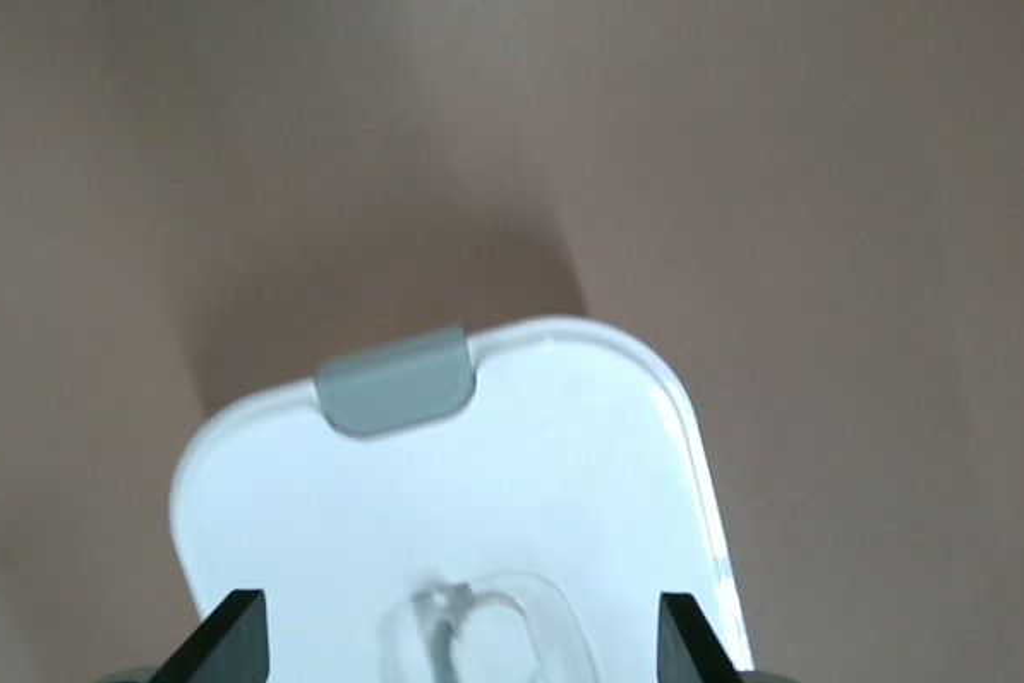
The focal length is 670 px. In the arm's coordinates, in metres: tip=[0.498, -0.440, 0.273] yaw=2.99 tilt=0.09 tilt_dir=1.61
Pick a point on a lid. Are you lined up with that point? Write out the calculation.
Lid: pixel (462, 515)
Going straight down, the gripper lands at: (475, 472)
Error right in the picture ≈ -0.006 m
Error up in the picture ≈ -0.020 m
Picture right, in the arm's axes = (cos(yaw), sin(yaw)) = (cos(2.99), sin(2.99)) = (-0.989, 0.151)
Picture up, in the arm's axes = (-sin(yaw), cos(yaw)) = (-0.151, -0.989)
Move = error right × picture right + error up × picture up = -0.006 × (-0.989, 0.151) + (-0.020) × (-0.151, -0.989) = (0.009, 0.019) m
Goal = tip + move = (0.498, -0.440) + (0.009, 0.019) = (0.507, -0.421) m
Length of the move = √(0.009² + 0.019²) = 0.021 m
Lined up (within 0.02 m)? 0.021 ≥ 0.02, so no
